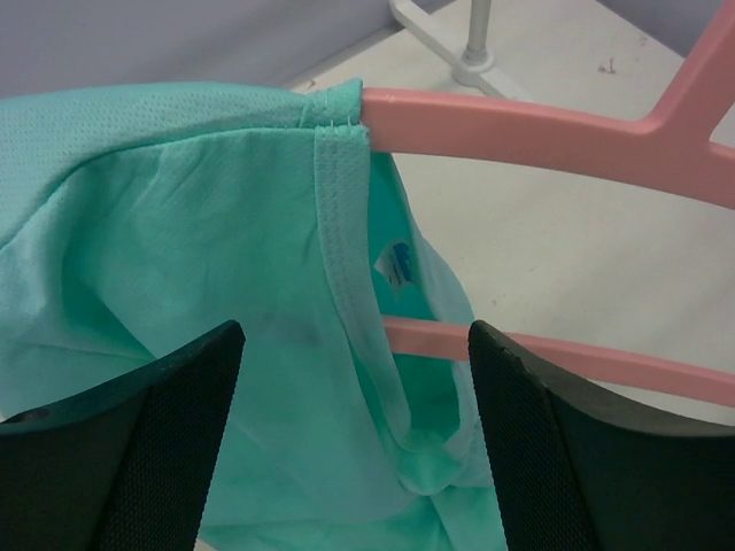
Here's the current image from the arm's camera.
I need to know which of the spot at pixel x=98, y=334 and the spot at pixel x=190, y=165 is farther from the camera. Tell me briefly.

The spot at pixel x=98, y=334, I'd say.

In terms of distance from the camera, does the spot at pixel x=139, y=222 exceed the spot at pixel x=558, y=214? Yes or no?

No

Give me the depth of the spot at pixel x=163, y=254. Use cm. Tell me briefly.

Maybe 14 cm.

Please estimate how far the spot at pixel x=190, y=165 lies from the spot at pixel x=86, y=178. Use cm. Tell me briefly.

It comes to 3 cm.

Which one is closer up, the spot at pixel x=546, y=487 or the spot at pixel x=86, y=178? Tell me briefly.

The spot at pixel x=546, y=487, I think.

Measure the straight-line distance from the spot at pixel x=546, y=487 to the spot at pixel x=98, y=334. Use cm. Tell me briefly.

Roughly 15 cm in a straight line.

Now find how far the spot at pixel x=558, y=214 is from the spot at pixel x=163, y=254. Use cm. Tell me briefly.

They're about 50 cm apart.

